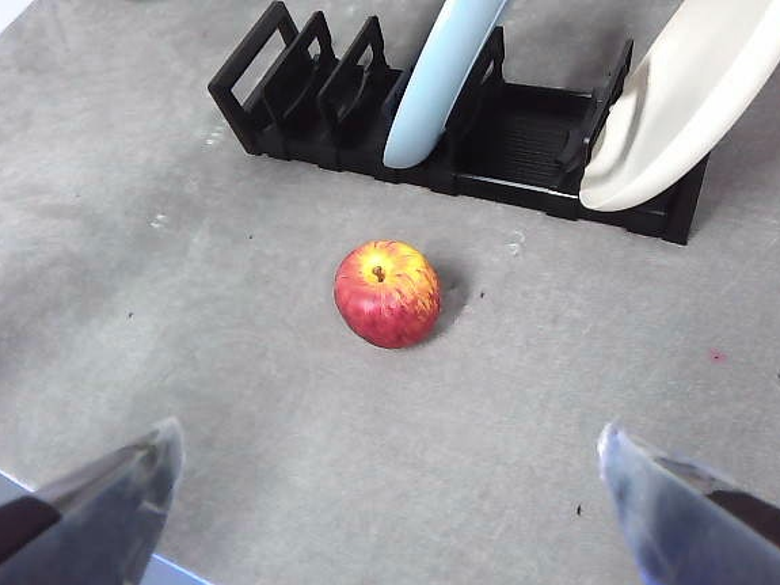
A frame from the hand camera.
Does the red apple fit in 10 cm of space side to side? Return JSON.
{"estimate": true}
